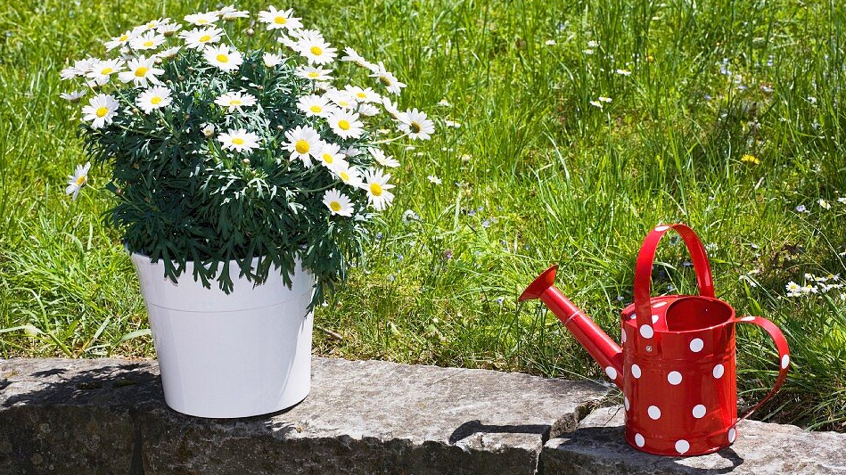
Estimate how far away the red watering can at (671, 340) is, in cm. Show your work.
Edges: (553, 265), (697, 455)
True size ≈ 24.5 cm
Size in the image = √((697 - 553)² + (455 - 265)²) = 238 px
Focal length ≈ 2470 px
Distance = focal length · true size / size in the image = 2470 · 24.5 / 238 = 254.3 cm
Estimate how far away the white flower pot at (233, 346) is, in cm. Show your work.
Edges: (150, 329), (313, 329)
True size ≈ 17.4 cm
Size in the image = 313 - 150 = 163 px
Distance = focal length · true size / size in the image = 2470 · 17.4 / 163 = 263.7 cm
